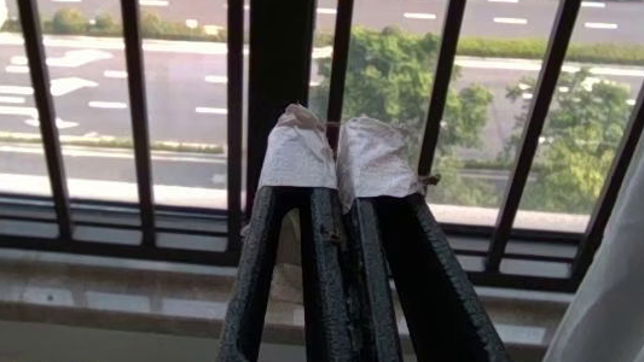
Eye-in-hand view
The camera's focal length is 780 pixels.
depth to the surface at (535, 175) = 116 cm.
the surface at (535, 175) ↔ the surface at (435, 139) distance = 18 cm.
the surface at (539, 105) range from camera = 103 cm.
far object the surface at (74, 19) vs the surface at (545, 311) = The surface at (545, 311).
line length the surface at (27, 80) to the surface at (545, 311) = 82 cm.
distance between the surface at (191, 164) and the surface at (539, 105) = 50 cm.
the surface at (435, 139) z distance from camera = 107 cm.
